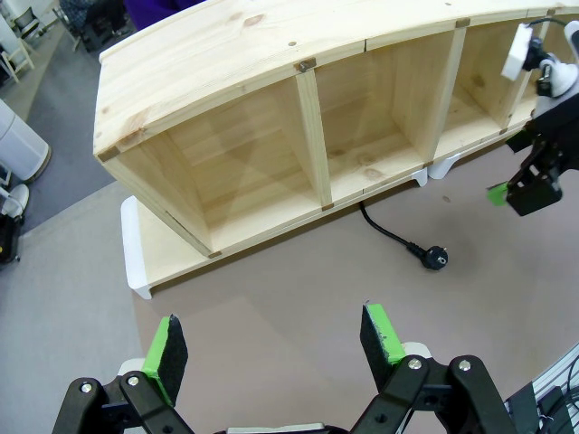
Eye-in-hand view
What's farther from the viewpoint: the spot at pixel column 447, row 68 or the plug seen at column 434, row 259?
plug seen at column 434, row 259

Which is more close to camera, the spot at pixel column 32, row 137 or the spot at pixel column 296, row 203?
spot at pixel column 296, row 203

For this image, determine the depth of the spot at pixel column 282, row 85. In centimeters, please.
32.8

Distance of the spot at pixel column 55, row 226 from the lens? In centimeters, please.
139.0

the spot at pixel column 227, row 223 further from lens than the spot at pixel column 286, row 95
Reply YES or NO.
YES.

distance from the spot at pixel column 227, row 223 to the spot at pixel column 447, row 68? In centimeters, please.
38.9

